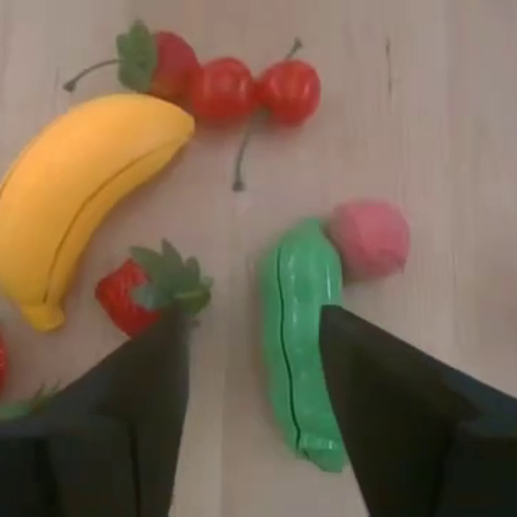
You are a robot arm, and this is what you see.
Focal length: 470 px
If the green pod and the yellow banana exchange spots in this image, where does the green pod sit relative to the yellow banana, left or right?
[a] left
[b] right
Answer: a
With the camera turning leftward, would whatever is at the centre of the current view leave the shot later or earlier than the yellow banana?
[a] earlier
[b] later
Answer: a
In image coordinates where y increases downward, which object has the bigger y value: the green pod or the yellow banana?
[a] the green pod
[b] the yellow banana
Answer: a
